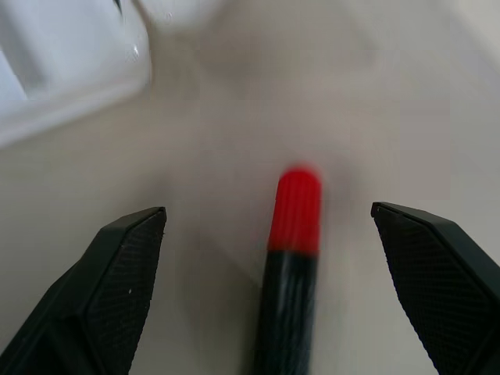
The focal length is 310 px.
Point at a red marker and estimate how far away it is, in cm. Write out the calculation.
Pixel: (291, 273)
Opposite edges: (264, 269), (316, 274)
Span in pixels = sqrt((316 - 264)^2 + (274 - 269)^2) = 52 px
Real span ≈ 1.7 cm
Depth = focal length * real span / span in pixels = 310 * 1.7 / 52 = 10.1 cm
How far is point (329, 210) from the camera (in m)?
0.11
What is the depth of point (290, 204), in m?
0.11
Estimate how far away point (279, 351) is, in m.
0.09
